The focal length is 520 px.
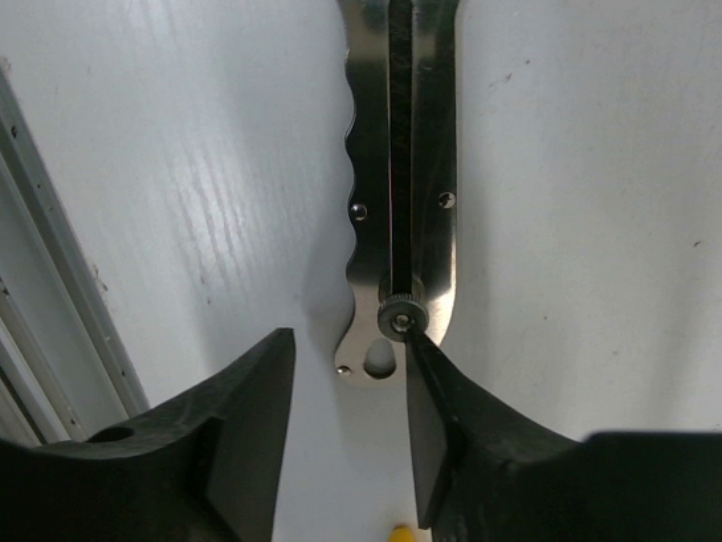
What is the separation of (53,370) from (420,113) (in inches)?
5.94

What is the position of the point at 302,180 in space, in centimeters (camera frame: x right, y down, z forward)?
(-1.6, -2.4, 14.0)

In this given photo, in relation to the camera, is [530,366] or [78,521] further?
[530,366]

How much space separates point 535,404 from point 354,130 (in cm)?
11.0

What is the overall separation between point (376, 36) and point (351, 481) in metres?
0.15

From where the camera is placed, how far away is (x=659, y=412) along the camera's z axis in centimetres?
17.3

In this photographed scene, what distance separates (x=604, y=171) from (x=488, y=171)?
31 mm

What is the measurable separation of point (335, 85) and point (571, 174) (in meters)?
0.07

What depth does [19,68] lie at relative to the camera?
5.10 inches

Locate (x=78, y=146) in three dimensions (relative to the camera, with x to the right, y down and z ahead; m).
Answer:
(-0.075, -0.033, 0.138)

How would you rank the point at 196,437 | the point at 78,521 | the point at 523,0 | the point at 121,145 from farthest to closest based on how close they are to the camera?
the point at 121,145, the point at 523,0, the point at 196,437, the point at 78,521

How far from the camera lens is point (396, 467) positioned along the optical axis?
0.625ft

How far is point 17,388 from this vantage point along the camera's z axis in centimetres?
18.6

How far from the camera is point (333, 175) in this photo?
0.14 meters

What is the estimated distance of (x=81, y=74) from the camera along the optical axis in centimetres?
12.9

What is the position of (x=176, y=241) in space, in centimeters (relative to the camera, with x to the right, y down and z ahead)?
(-5.3, -0.8, 15.0)

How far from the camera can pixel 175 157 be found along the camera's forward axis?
0.14 meters

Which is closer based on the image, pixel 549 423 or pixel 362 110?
pixel 362 110

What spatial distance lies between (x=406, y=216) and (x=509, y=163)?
3.0 cm

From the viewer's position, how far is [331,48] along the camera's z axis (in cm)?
12.4

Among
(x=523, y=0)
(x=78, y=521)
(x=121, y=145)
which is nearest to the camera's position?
(x=78, y=521)

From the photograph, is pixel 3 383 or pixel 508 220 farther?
pixel 3 383

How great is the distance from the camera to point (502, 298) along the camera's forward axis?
0.15 metres
